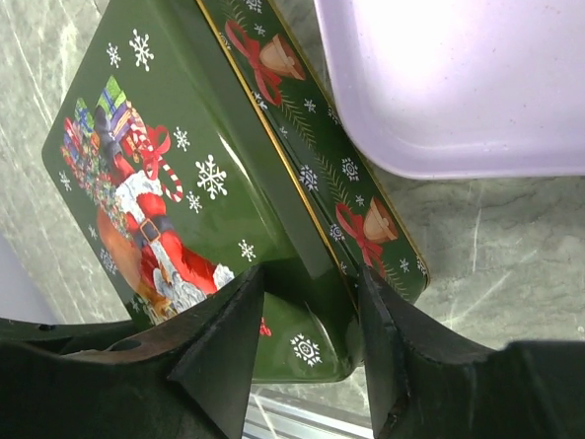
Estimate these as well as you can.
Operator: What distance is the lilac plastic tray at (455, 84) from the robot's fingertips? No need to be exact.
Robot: I'd put it at 9 centimetres.
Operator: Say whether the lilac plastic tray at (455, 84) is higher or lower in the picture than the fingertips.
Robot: The lilac plastic tray at (455, 84) is higher in the picture.
